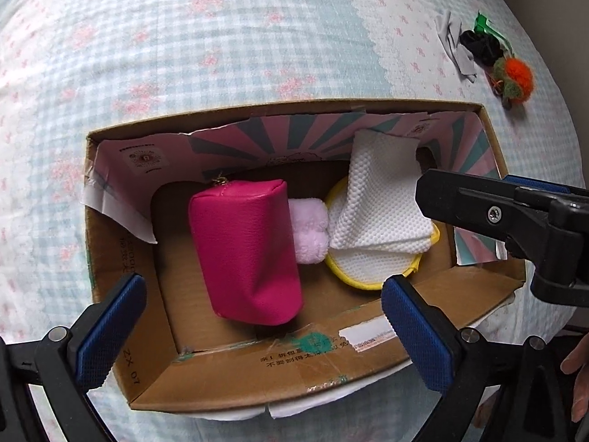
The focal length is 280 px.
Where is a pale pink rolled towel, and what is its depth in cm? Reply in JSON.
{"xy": [310, 232], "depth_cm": 20.8}
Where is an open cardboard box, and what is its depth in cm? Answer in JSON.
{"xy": [247, 365], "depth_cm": 16.6}
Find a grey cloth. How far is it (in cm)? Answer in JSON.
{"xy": [454, 46], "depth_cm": 31.3}
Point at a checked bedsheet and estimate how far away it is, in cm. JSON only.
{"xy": [175, 31], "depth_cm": 27.6}
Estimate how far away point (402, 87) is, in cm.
29.1
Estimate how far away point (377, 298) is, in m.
0.237
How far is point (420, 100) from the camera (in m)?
0.175
